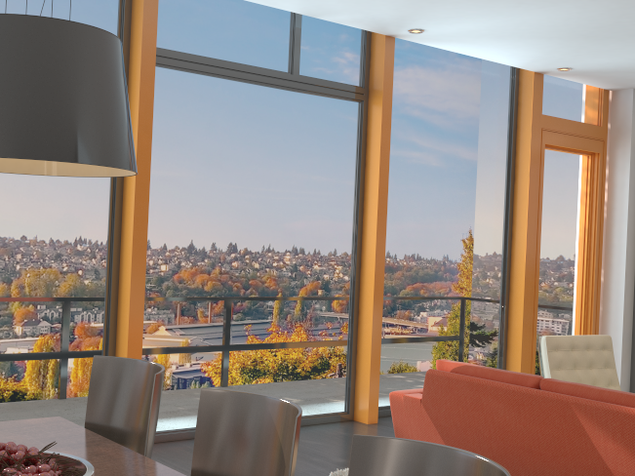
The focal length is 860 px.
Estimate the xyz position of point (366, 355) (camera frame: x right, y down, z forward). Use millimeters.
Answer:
(392, 954, 7081)

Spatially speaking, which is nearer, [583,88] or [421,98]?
[421,98]

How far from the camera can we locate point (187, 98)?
19.9 ft

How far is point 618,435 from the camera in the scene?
12.6 ft

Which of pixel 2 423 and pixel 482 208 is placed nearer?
pixel 2 423

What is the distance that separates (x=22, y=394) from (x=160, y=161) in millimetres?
1811

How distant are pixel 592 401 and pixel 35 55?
293 centimetres

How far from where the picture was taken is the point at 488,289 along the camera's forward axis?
828cm

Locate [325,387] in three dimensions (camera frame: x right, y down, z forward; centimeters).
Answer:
(6, 120, 699)

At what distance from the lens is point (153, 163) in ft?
19.4

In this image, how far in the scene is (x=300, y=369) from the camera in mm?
6819

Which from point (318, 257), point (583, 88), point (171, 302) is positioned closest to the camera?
point (171, 302)

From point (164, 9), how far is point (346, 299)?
2.73m

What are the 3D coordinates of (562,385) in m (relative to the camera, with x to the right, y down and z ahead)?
(1.13, 0.69, 4.13)

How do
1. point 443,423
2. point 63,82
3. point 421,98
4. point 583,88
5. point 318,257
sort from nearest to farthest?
point 63,82 → point 443,423 → point 318,257 → point 421,98 → point 583,88

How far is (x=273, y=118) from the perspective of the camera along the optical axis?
6.58 m

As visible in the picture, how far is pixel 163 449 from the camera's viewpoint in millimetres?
5791

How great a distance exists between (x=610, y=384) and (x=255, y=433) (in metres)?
4.84

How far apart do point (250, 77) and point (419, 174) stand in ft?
6.47

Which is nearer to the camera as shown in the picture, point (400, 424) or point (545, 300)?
point (400, 424)

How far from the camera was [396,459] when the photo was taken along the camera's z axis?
7.08 ft

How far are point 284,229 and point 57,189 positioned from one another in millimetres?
1889

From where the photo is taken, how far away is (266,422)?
2624 millimetres
